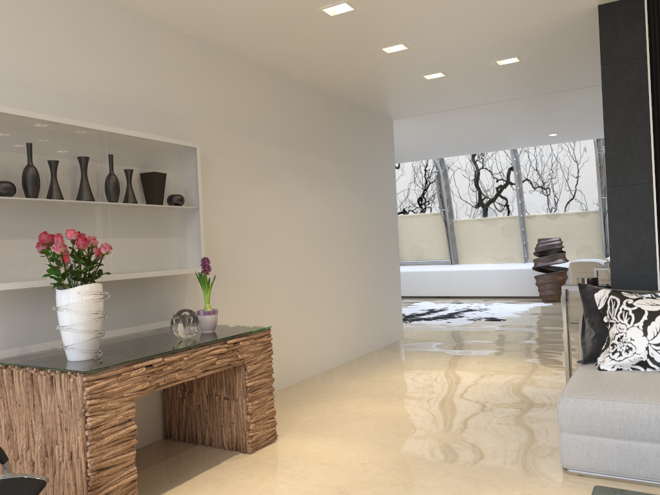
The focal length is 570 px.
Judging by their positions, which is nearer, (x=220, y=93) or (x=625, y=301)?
(x=625, y=301)

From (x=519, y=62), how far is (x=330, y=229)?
2.45 m

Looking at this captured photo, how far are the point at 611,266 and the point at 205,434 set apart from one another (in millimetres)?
3057

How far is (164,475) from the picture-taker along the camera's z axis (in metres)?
3.24

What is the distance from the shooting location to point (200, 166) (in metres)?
4.09

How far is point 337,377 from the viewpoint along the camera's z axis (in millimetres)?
5489

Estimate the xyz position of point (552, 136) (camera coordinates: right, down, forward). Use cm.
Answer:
(366, -183, 939)

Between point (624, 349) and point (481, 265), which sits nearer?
point (624, 349)

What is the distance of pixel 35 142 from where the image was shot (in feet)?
9.89

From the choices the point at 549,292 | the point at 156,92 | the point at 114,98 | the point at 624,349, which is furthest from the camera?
the point at 549,292

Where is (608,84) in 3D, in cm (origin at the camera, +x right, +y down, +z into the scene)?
(199, -117, 409)

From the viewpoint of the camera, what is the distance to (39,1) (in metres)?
3.25

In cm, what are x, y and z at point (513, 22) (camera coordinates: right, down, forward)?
(140, -172, 436)

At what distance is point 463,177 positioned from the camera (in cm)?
1236

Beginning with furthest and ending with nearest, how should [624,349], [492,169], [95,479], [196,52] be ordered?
[492,169]
[196,52]
[624,349]
[95,479]

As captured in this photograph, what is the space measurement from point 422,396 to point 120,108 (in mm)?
3136

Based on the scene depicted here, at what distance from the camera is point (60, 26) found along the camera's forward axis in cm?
336

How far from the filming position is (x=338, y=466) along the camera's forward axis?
3.25 metres

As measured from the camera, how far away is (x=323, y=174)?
19.4ft

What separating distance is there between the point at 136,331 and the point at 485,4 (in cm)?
327

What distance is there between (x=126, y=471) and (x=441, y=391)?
282cm

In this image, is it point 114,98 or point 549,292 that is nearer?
point 114,98

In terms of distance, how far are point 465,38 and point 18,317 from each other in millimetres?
3825
